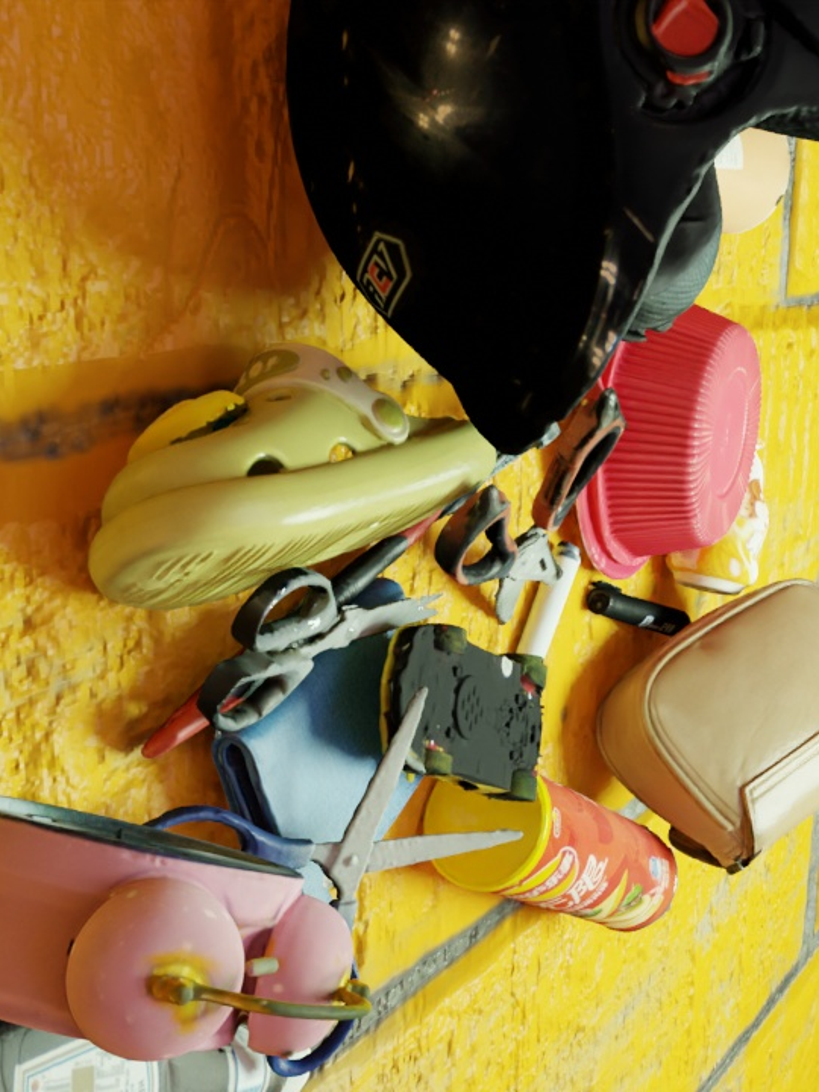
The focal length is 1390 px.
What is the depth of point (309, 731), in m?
0.596
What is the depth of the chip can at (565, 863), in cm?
79.8
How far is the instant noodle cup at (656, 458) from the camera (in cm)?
84.3
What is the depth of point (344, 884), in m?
0.555
